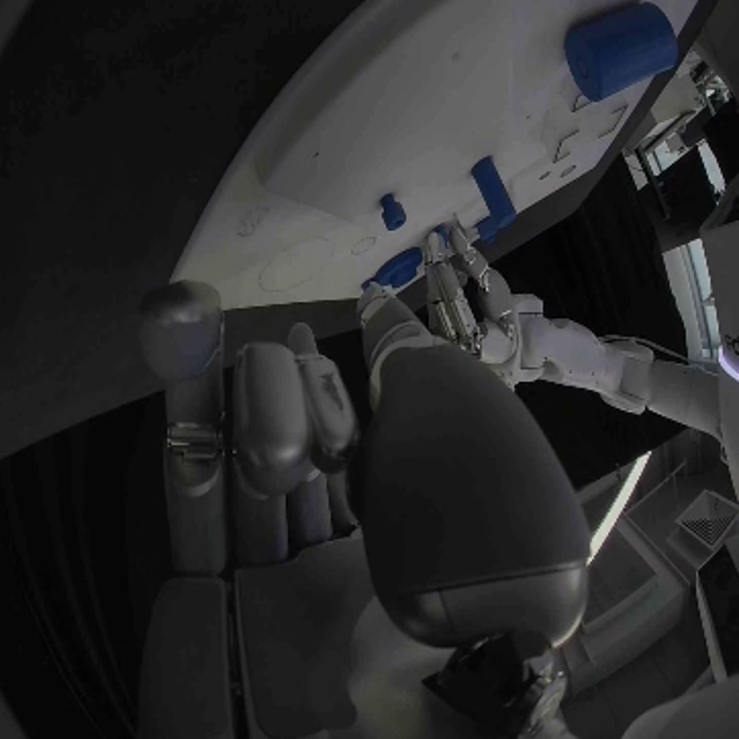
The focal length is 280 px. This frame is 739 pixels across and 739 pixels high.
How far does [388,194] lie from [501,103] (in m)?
0.071

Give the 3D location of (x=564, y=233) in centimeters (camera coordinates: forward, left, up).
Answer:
(135.3, -119.5, 67.6)

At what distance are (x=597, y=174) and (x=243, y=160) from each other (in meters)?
0.546

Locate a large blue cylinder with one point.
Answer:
(619, 47)

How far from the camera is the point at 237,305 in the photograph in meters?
0.187

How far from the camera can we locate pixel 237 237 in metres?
0.125

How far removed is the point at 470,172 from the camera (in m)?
0.156

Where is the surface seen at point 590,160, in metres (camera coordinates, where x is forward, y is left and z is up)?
(0.244, -0.284, 0.219)

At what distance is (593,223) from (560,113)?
170.2 cm

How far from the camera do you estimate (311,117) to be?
74 millimetres

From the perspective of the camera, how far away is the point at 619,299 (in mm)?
1198

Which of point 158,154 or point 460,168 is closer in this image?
point 158,154

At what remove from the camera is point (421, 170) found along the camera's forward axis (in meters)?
0.131

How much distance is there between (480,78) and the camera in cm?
8.2

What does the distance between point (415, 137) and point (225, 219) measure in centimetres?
9.0

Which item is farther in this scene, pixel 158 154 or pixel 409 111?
pixel 409 111

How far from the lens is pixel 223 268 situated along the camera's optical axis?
0.458 feet

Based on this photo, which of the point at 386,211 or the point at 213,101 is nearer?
the point at 213,101
